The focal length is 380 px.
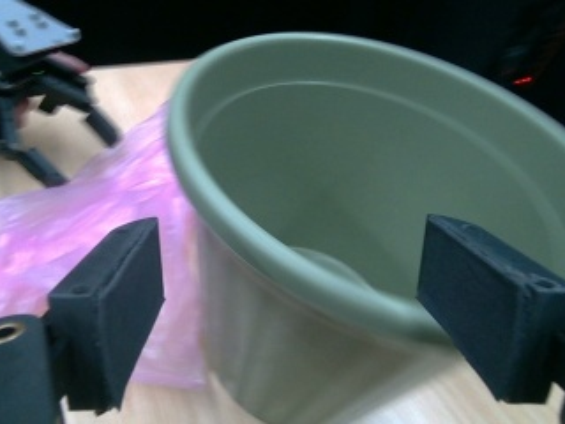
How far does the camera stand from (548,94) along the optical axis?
66.00 inches

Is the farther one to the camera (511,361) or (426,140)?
(426,140)

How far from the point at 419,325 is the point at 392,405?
219 mm

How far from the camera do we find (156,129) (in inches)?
16.88

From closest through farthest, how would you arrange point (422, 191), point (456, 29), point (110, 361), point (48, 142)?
point (110, 361) → point (422, 191) → point (48, 142) → point (456, 29)

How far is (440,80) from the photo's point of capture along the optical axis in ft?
0.782

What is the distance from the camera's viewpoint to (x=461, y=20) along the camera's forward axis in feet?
4.849

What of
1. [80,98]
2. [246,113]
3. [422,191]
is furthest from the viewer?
[80,98]

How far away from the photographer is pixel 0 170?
36.2 cm

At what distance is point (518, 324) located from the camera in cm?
6.8

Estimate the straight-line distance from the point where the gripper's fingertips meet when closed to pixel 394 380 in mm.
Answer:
94

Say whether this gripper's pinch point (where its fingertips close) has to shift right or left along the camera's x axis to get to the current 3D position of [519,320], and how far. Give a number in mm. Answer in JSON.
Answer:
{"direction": "right", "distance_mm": 38}

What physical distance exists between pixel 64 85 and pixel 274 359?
1.058 feet

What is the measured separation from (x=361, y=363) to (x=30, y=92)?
36.5 centimetres

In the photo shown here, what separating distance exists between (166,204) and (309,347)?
244mm

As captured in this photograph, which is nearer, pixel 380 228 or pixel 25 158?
pixel 380 228

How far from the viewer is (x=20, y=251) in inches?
11.91

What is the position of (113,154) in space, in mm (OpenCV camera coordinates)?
(-180, -61, 398)

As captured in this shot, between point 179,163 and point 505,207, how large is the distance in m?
0.187

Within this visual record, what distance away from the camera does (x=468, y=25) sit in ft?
4.856

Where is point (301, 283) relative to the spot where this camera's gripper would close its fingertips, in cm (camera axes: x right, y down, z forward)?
(0.4, 1.5, 1.6)

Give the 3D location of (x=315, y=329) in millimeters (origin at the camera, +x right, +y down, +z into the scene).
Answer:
(13, 46, 151)

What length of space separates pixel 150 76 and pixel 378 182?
404 millimetres

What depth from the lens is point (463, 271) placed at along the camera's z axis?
81 millimetres

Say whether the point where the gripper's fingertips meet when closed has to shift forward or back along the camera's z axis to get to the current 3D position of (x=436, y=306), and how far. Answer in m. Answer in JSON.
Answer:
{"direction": "back", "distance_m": 0.022}

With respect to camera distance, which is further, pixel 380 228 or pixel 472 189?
pixel 380 228

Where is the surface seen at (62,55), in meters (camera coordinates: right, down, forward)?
(-0.208, -0.148, 0.349)
